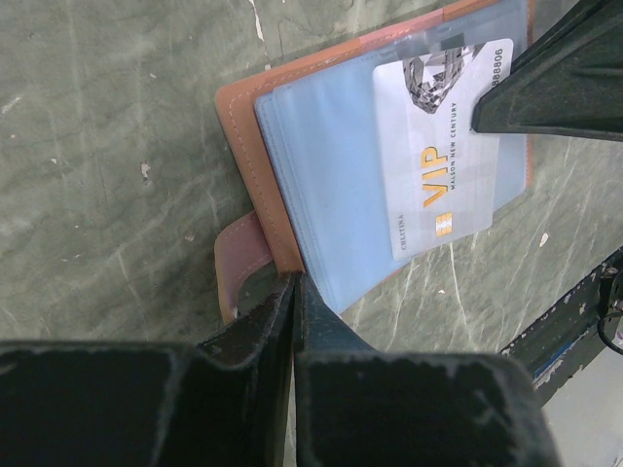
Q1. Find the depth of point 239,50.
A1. Around 4.7 inches.

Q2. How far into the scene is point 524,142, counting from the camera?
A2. Around 7.7 inches.

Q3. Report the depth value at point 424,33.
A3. Around 5.7 inches.

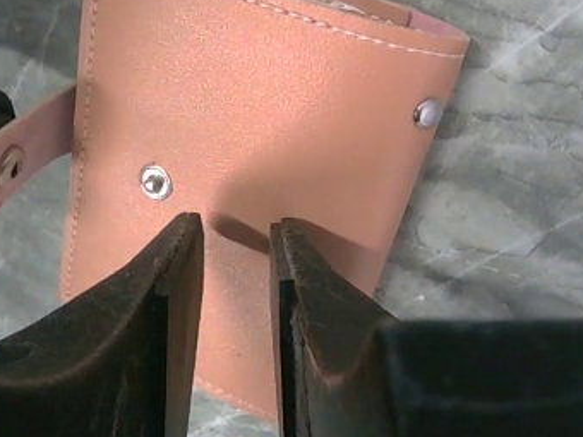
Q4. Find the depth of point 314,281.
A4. Around 4.1 inches.

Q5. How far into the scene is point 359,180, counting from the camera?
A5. Around 5.5 inches.

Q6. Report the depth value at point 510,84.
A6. Around 5.3 inches.

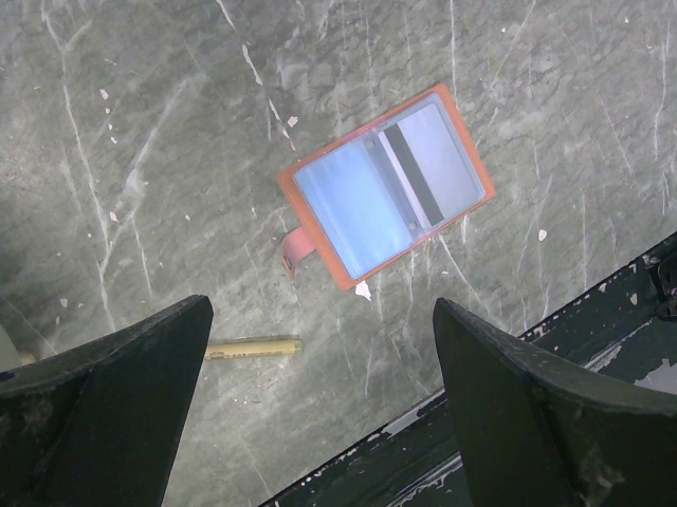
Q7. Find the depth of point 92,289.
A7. Around 11.2 inches.

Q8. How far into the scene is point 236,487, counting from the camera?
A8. Around 12.7 inches.

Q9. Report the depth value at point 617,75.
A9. Around 15.1 inches.

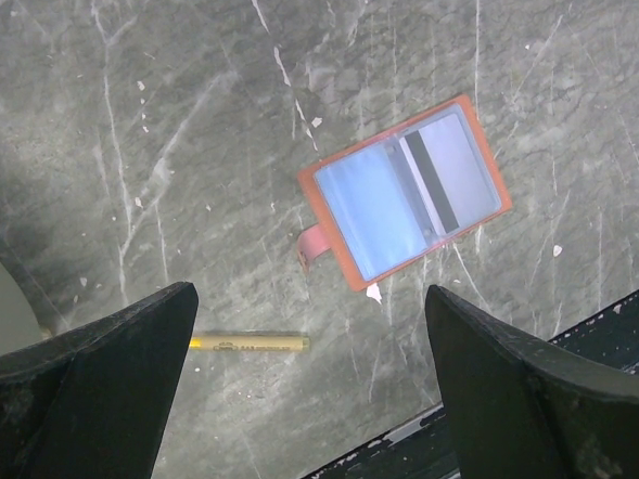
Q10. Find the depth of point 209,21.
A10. Around 12.3 inches.

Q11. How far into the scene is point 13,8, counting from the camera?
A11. Around 11.3 inches.

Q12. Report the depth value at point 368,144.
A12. Around 13.2 inches.

